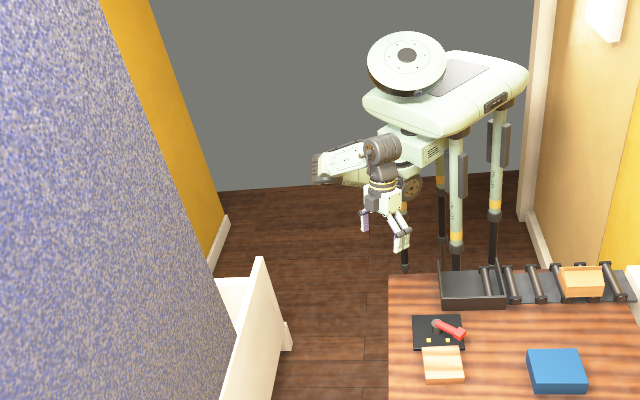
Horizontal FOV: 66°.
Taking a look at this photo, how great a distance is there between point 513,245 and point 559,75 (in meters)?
0.981

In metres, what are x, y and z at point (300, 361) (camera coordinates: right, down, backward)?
(-0.093, 0.773, -2.374)

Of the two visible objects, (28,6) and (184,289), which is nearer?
(28,6)

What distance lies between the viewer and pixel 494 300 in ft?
4.674

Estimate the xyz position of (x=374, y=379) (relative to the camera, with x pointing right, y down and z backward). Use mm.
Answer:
(245, 808, -2233)

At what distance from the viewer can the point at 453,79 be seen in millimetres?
1642

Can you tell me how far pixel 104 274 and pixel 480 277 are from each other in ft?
3.573

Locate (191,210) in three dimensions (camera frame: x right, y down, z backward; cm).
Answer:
(-72.3, 5.9, -278.9)

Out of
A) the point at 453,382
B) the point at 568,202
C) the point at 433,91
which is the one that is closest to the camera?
the point at 453,382

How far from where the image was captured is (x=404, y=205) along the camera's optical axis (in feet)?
6.619

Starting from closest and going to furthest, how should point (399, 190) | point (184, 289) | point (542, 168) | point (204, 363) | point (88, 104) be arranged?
point (88, 104)
point (399, 190)
point (184, 289)
point (204, 363)
point (542, 168)

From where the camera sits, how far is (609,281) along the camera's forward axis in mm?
1435

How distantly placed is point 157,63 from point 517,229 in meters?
2.164

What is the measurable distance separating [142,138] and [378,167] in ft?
1.889

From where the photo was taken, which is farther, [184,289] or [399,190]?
[184,289]

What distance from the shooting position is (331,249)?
2.970 meters

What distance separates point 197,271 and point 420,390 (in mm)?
705

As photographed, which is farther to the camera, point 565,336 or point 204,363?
point 204,363

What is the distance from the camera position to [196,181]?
9.445ft

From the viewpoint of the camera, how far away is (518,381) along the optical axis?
1266mm

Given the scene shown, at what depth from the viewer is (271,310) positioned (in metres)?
2.127

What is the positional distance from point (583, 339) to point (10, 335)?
1325 mm

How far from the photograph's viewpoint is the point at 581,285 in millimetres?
1375
